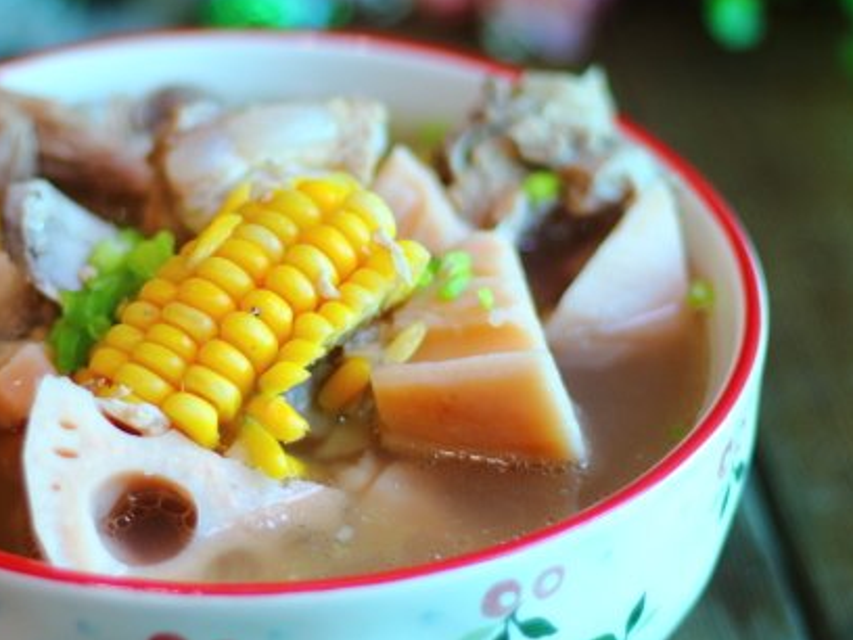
Q1. distance from camera to the corn on the cob at (258, 314) (cm)? Round it. Write numbers in words.
A1. Forty-three centimetres.

Q2. Check whether the width of the corn on the cob at (258, 314) is under 7 centimetres. (yes/no)
A2. Yes.

